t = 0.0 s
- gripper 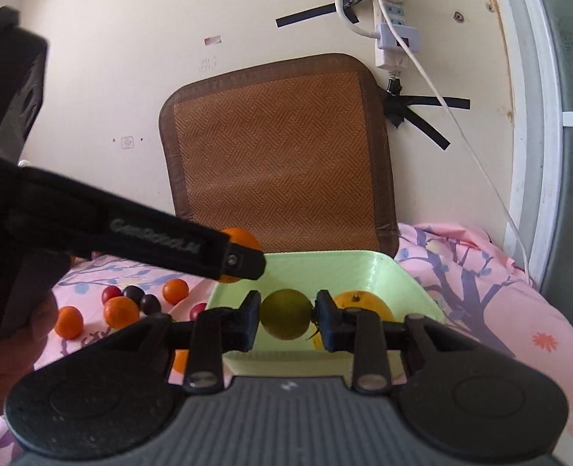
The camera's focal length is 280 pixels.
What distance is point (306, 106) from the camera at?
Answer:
42 cm.
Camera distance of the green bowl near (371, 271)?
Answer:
30 cm.
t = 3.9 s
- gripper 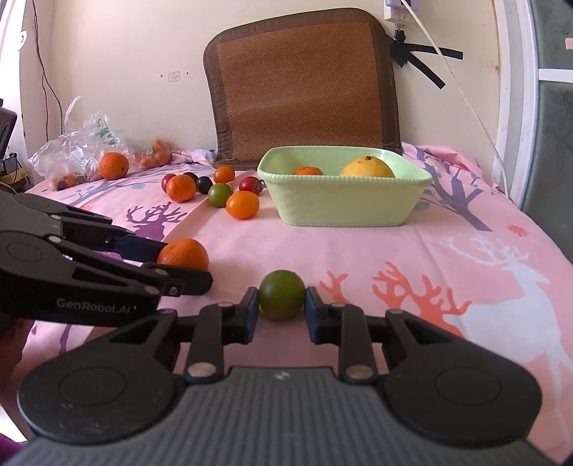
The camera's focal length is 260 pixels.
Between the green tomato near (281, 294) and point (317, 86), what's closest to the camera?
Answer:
The green tomato near (281, 294).
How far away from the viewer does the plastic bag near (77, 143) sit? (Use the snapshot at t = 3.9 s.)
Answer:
51 cm.
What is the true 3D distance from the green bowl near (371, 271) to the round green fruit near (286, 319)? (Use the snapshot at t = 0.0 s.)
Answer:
19 cm.
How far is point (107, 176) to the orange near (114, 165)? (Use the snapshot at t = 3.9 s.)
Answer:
3 cm.
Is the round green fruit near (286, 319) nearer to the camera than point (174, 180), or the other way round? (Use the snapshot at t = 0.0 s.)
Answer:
The round green fruit near (286, 319).
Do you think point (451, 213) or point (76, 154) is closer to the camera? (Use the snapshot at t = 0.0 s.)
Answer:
Point (451, 213).
